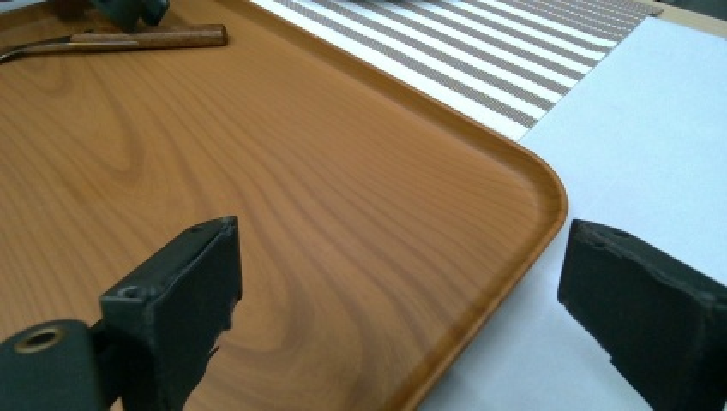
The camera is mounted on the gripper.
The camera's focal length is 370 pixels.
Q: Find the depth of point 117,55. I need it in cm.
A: 25.7 centimeters
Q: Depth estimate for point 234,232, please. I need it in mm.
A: 85 millimeters
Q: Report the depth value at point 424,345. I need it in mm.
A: 134 millimeters
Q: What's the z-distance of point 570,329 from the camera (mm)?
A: 143 millimeters
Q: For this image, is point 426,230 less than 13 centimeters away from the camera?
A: no
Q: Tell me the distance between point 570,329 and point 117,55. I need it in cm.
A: 31.4 centimeters
